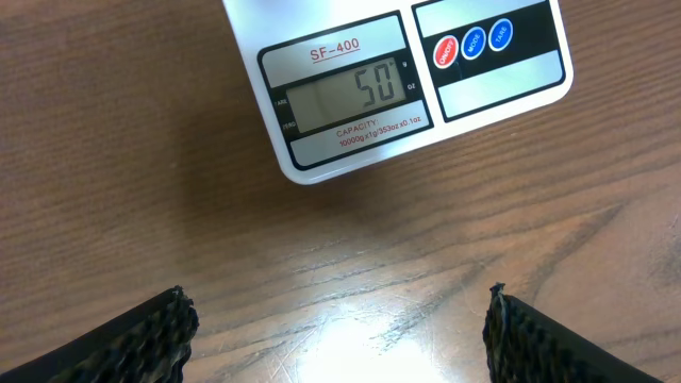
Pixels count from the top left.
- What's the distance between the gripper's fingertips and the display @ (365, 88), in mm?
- 100 millimetres.
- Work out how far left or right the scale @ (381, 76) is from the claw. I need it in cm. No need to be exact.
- Right 2 centimetres.
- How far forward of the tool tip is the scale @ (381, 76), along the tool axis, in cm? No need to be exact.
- 9 centimetres.
